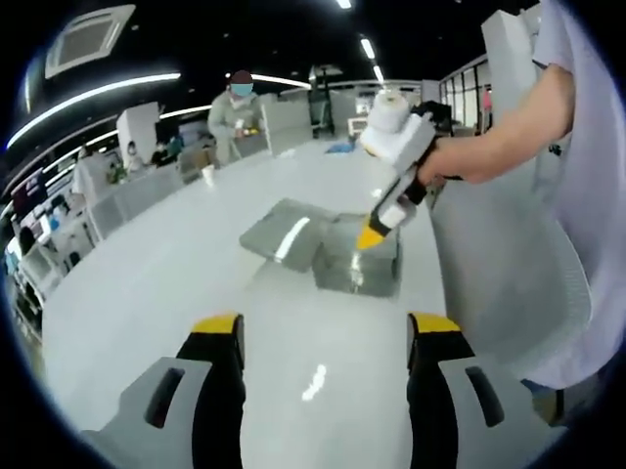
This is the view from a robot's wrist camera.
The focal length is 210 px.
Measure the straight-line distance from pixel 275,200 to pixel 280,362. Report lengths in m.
They're about 0.499 meters apart.
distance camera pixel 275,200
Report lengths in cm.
Pixel 275,200 sits about 63.1 centimeters away.
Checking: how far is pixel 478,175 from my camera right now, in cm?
17.5 centimeters from the camera.
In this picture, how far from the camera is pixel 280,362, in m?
Roughly 0.203 meters.
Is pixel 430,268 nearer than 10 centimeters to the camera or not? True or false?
false
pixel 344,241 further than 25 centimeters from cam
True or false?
true
